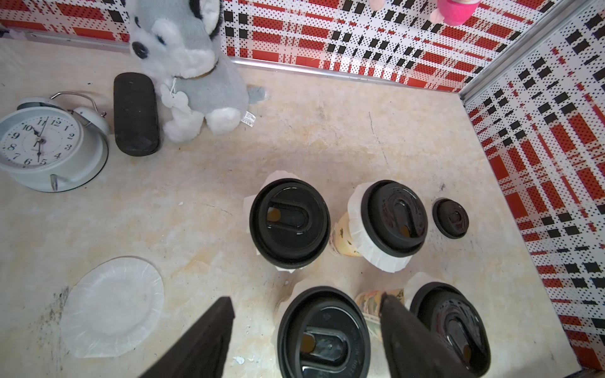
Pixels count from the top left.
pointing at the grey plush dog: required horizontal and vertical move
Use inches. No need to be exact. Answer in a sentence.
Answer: That's 6 inches to the left and 4 inches up.
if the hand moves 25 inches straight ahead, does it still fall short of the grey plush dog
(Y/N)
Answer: N
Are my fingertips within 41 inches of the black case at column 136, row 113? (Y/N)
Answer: Y
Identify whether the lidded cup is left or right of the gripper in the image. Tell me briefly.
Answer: Right, no doubt.
